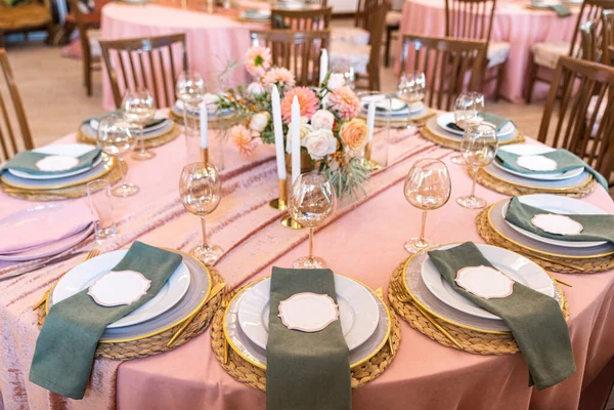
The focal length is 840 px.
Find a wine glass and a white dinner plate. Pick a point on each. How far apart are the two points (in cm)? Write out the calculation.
Wine glass: at (202, 202), depth ≈ 180.5 cm
White dinner plate: at (105, 265), depth ≈ 172.9 cm
Gap in the image plane ≈ 23.0 cm
Depth gap = 180.5 − 172.9 = 7.6 cm
Distance = √(gap in the image plane² + depth gap²) = √(23.0² + 7.6²) = 24.2 cm
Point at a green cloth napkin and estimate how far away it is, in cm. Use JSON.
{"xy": [89, 324], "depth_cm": 154.1}
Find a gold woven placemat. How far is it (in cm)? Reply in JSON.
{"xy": [260, 375], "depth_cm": 148.8}
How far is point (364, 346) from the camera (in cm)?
153.2
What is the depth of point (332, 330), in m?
1.535
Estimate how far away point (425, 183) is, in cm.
182.2
